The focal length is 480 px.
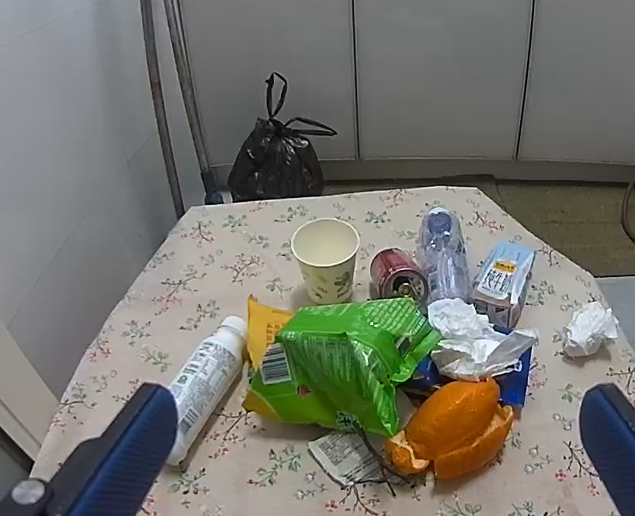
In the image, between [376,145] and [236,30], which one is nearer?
[236,30]

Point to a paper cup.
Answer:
[325, 258]

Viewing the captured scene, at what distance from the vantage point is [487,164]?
113.8 cm

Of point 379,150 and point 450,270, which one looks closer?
point 450,270

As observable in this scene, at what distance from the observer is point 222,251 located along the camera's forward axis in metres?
0.626

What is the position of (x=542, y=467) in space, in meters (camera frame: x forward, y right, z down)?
(0.355, 0.191, 0.185)

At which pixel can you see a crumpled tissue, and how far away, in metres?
(589, 330), 0.425 metres

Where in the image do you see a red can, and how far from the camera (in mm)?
(397, 273), 467 mm

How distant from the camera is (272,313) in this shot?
480mm

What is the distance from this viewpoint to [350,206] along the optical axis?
693 mm

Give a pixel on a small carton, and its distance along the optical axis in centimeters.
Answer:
[506,275], 50.9 centimeters

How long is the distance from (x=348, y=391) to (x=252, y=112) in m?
0.890

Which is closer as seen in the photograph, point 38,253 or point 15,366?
point 15,366

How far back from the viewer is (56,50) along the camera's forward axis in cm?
56.6

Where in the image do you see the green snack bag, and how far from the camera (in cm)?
(347, 365), 36.3 cm

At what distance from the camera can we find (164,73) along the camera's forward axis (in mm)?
894

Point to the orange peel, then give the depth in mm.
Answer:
(456, 431), 356 mm

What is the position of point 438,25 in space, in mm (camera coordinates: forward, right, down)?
(931, 253, -508)

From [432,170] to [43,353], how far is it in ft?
3.163

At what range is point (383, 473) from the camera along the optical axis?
1.213 feet

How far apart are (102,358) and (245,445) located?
21.1 cm

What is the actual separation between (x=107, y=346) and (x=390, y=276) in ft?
1.101

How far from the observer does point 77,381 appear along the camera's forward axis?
475 millimetres
